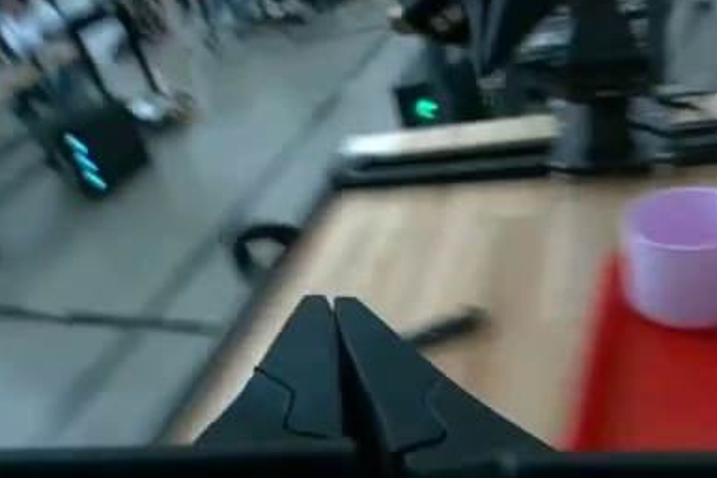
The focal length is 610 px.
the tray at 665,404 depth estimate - 0.44 meters
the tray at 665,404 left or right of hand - Right
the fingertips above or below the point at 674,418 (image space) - Above
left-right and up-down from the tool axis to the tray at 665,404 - 0.27 meters right, then 0.22 meters down
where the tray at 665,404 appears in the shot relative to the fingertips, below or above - Below
